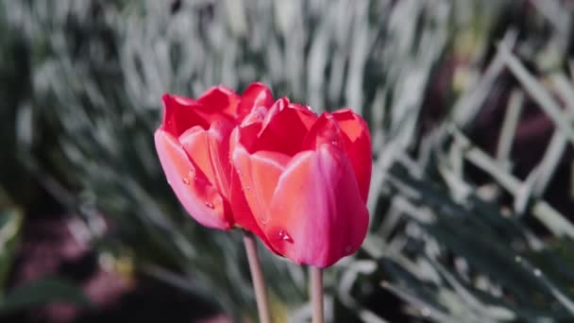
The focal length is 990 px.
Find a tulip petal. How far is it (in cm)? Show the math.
Position in the image: (317, 209)
Edges: (310, 263), (326, 144)
Apparent size = sqrt((326 - 310)^2 + (263 - 144)^2) = 120 px
Physical size: about 5.0 cm
Depth = focal length * physical size / apparent size = 990 * 5.0 / 120 = 41.2 cm
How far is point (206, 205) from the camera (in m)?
0.44
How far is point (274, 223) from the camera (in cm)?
41.9
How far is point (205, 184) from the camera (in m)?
0.44
